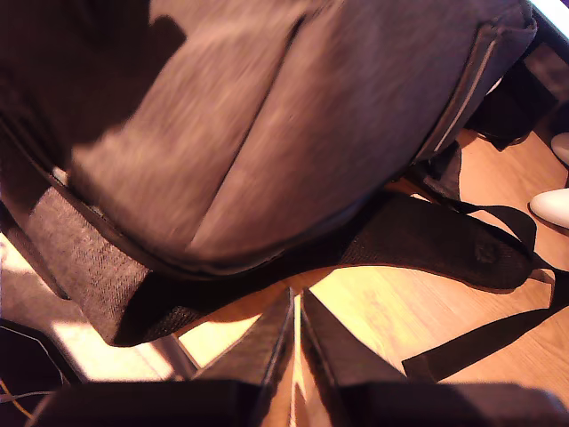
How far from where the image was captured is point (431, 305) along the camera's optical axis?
1.266 feet

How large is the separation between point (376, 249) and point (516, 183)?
0.25 m

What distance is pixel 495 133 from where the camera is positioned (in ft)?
1.72

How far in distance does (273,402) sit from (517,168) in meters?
0.54

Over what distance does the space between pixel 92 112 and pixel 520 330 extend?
16.92 inches

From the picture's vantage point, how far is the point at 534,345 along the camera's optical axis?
0.42 metres

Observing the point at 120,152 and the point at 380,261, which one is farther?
the point at 380,261

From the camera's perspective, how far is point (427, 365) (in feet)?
1.19

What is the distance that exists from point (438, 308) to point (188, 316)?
0.772 ft

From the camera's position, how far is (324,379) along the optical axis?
84mm

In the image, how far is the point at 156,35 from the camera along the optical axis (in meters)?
0.20

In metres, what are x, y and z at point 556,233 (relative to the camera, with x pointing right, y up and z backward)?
(0.323, -0.022, -0.491)

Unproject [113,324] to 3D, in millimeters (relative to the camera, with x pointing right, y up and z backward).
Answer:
(-113, -69, -258)

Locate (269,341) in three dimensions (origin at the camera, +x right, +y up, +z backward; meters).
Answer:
(-0.005, -0.029, -0.094)

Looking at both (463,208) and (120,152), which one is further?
(463,208)

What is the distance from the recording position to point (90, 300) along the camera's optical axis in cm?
25.1

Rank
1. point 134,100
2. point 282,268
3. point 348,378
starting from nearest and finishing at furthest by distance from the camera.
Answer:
1. point 348,378
2. point 134,100
3. point 282,268

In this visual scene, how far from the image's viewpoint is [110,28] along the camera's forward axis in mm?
200

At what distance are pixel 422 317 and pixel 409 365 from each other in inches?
1.87

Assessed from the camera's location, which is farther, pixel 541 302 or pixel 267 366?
pixel 541 302

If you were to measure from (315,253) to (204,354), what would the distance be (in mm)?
121

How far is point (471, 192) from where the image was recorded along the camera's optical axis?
47.7 cm

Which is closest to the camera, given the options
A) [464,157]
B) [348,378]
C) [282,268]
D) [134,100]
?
[348,378]
